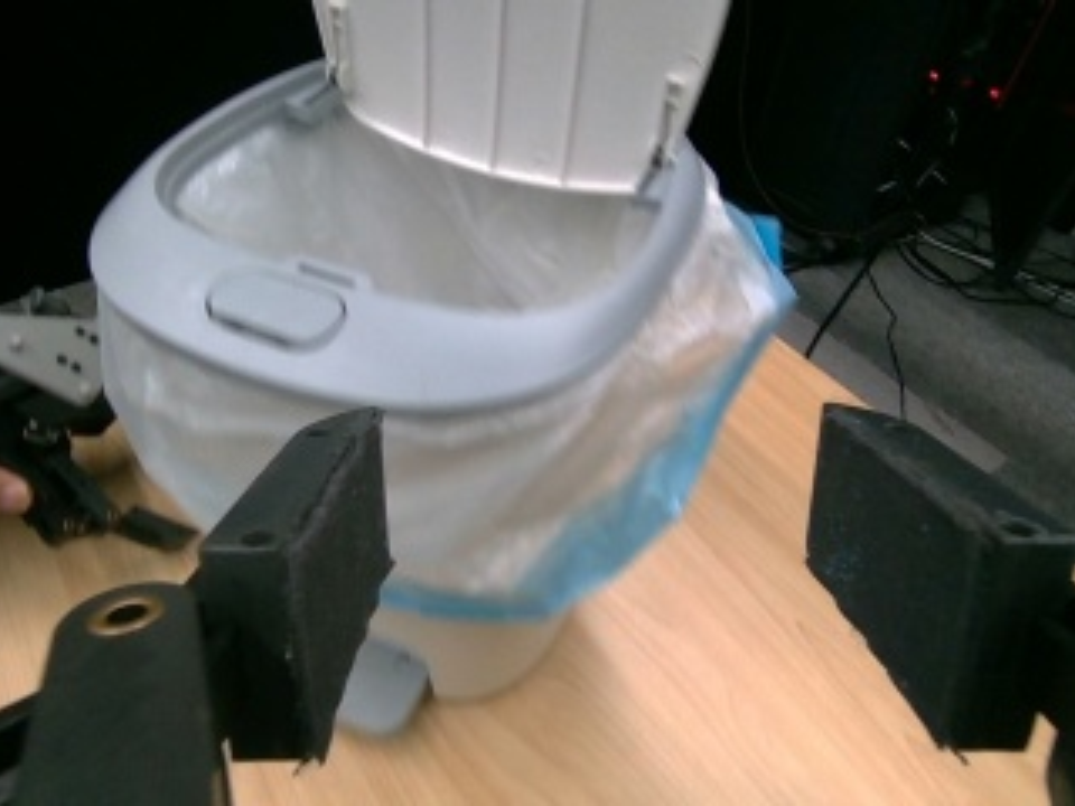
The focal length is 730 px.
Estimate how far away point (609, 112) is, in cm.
28.3
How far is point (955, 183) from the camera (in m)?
1.897
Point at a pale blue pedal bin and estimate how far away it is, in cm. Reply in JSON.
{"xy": [418, 337], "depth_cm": 19.8}
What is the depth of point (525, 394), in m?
0.196
